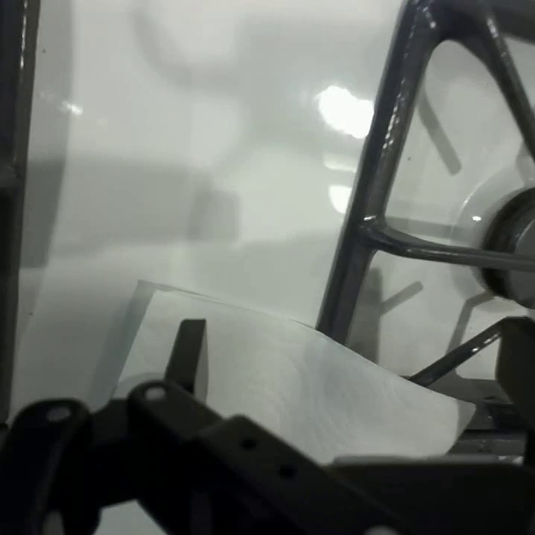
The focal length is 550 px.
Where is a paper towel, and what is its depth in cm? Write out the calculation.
Position in the image: (280, 380)
Edges: (135, 336), (456, 439)
Apparent size = sqrt((456 - 135)^2 + (439 - 336)^2) = 337 px
Actual size: about 16.5 cm
Depth = focal length * actual size / apparent size = 550 * 16.5 / 337 = 26.9 cm
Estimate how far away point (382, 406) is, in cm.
26.9
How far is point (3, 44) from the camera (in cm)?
19.6
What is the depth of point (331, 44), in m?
0.23
